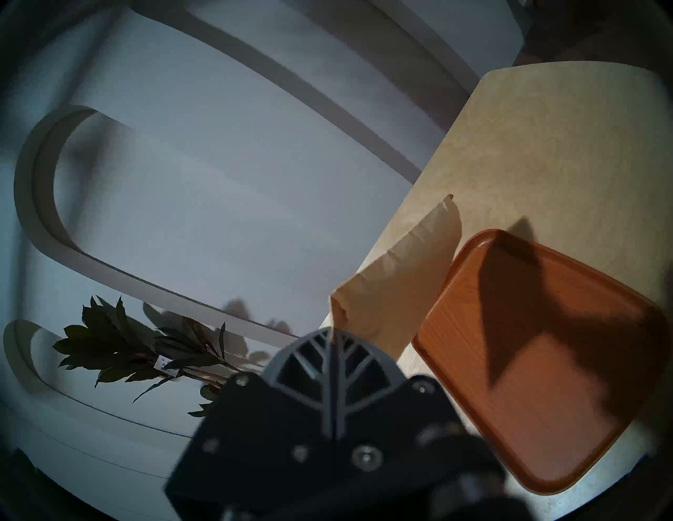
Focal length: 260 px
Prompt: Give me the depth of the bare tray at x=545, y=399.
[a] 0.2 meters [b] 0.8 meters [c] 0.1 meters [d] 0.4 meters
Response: a

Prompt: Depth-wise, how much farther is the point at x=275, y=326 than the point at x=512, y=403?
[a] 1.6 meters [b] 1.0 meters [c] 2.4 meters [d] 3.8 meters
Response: a

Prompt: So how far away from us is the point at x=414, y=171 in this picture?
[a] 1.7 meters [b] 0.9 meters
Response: a

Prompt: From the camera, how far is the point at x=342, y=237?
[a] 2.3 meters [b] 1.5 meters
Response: b

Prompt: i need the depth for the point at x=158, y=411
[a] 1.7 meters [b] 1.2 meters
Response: a

